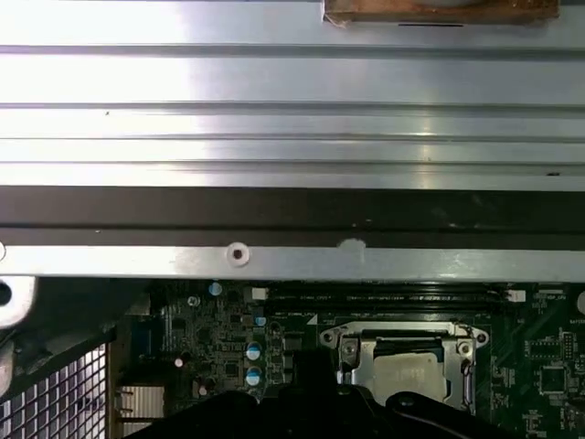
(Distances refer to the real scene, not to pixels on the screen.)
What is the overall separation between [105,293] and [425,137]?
0.718ft

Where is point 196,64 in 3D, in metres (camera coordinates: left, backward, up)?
(0.065, -0.248, 0.109)

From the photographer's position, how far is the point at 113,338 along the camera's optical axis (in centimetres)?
18.9

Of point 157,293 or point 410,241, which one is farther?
point 157,293

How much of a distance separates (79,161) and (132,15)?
106 millimetres

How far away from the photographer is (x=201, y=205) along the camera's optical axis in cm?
7.2

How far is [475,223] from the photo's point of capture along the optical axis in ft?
0.23

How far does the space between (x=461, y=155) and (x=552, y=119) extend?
7.0cm

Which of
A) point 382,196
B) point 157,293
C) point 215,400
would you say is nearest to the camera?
point 382,196

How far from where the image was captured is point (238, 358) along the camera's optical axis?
21.9 centimetres

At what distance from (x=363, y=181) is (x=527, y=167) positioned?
118mm

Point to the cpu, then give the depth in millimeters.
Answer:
(407,374), 211 millimeters

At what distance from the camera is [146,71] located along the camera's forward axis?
0.812ft

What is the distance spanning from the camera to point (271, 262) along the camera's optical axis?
0.07 meters

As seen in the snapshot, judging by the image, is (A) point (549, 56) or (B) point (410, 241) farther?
(A) point (549, 56)

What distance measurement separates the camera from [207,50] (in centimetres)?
24.7

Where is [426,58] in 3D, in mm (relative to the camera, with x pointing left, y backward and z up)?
(-93, -248, 114)

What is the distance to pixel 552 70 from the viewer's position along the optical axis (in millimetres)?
250
